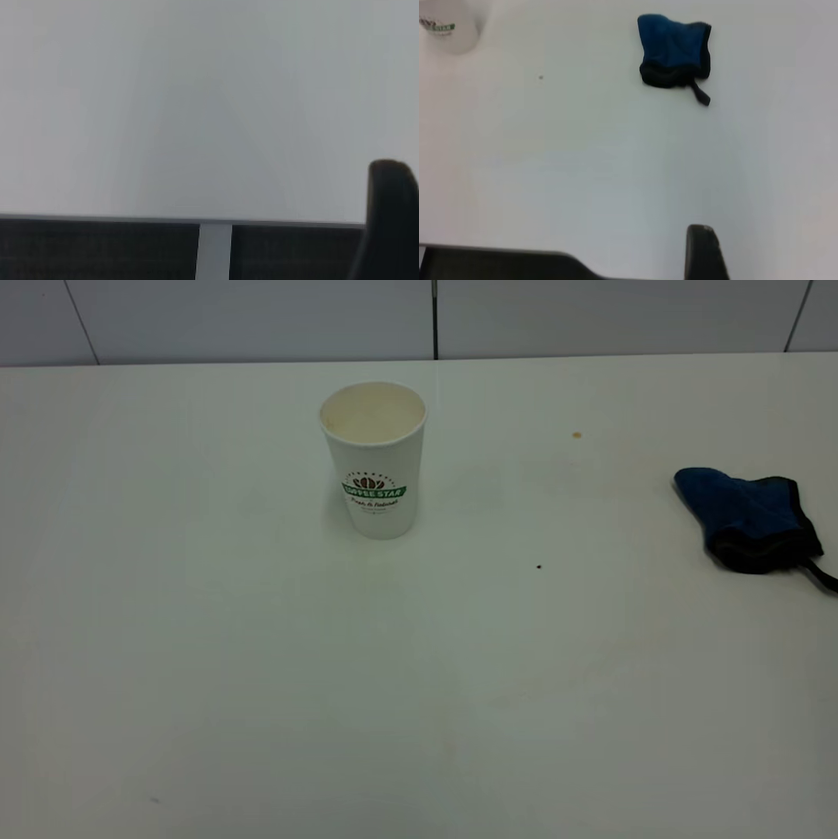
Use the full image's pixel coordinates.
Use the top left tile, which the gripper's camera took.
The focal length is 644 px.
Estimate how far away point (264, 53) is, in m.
0.509
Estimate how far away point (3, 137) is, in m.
0.475
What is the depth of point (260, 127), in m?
0.480
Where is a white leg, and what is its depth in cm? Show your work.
Location: (214, 264)
Opposite edges: (197, 263), (229, 265)
Apparent size = sqrt((229 - 197)^2 + (265 - 263)^2) = 32 px
True size: about 6.2 cm
Depth = focal length * true size / apparent size = 644 * 6.2 / 32 = 124.8 cm
